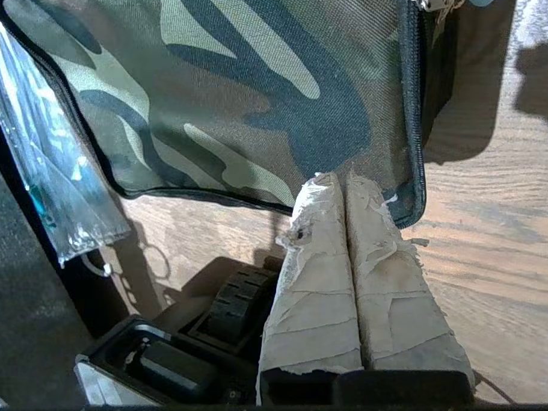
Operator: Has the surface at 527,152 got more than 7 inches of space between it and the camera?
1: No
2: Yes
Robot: 2
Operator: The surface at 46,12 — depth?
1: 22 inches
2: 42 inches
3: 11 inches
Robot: 3
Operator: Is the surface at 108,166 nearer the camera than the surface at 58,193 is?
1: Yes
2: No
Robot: 1
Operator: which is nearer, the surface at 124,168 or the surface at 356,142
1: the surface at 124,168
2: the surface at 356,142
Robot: 2
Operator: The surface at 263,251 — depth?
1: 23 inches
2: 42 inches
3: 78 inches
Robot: 1
